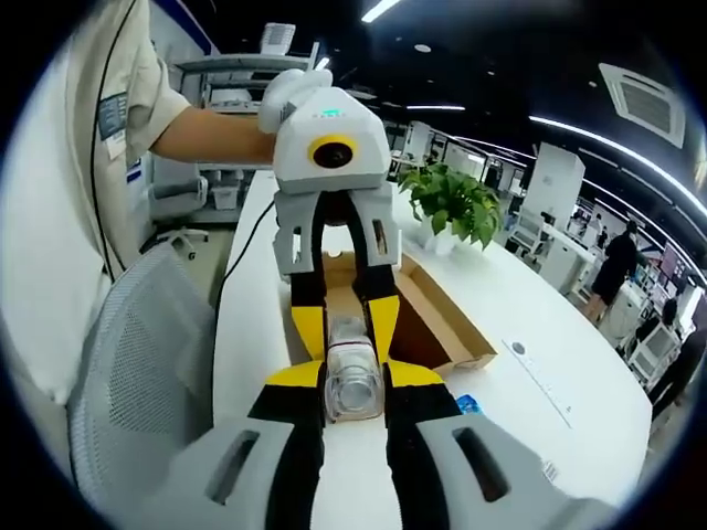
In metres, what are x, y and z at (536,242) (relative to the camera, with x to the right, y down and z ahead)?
(2.430, -0.250, 2.410)

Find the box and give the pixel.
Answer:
(425, 316)

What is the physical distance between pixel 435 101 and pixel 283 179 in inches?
238.74

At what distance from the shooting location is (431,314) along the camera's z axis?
0.462m

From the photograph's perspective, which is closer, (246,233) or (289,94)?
(289,94)

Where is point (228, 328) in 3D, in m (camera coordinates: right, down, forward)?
(-0.216, 0.115, 0.344)

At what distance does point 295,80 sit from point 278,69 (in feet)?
8.710

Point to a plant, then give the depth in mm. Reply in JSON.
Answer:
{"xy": [453, 205], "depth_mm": 643}

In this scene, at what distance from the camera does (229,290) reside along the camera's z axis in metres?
0.423

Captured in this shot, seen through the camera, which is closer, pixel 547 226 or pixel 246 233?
pixel 246 233

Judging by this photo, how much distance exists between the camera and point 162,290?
0.839ft

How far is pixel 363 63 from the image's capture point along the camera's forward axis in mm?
3402

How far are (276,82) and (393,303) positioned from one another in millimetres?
167

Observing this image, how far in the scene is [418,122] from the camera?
18.349 feet

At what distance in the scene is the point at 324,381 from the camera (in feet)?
0.330

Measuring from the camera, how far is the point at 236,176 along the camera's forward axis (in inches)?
99.54

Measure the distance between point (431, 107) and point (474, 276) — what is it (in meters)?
5.941

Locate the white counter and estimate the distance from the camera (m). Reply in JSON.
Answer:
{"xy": [519, 319], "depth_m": 0.513}

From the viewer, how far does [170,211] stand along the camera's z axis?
145.8cm

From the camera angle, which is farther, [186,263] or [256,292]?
[186,263]
